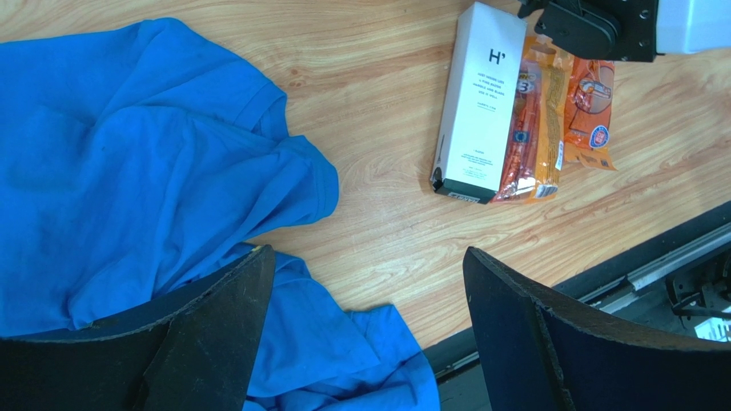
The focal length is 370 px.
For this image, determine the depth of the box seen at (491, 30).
33.4 cm
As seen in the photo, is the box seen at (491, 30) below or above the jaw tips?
Above
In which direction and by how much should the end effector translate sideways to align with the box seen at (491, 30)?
Right by 10.8 cm
